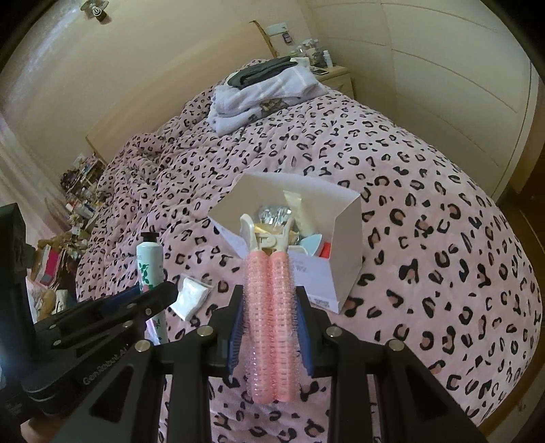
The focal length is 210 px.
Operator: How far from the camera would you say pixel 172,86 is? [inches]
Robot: 44.6in
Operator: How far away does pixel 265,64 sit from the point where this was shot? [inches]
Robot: 27.6in
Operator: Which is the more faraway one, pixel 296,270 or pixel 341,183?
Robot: pixel 341,183
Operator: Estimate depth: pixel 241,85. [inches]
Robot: 27.5in
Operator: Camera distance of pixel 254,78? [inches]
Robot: 26.8in
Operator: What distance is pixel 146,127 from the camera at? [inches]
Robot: 50.0in
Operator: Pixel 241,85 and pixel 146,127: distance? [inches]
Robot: 40.9in
